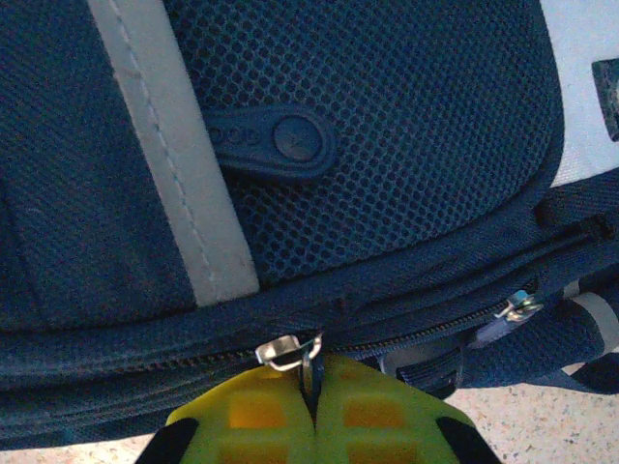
Say the depth of the spot at pixel [38, 159]. (Unit: inches) Number only.

2.6

If I drew a straight line from the spot at pixel [38, 159] to the spot at pixel [56, 386], how long would it be, in inches? Number only.

1.9

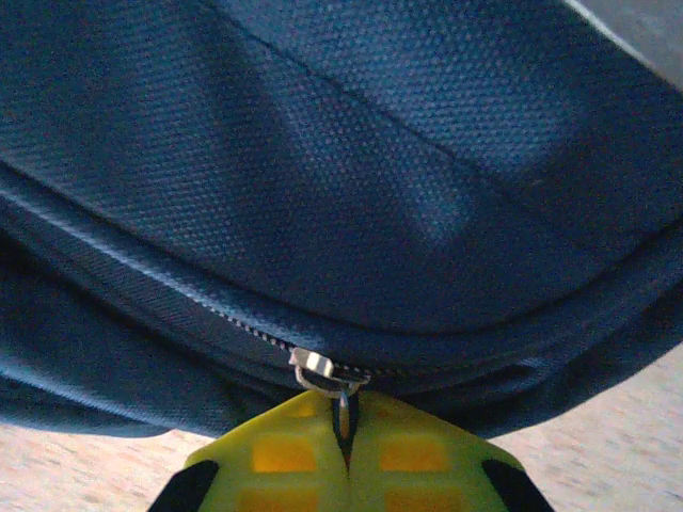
Say the depth of the spot at pixel [305, 394]. (Unit: inches) Number only.

3.4

If I drew a straight line from the spot at pixel [540, 115] to the spot at pixel [383, 225], how long would it be, in inches? Number only.

1.1

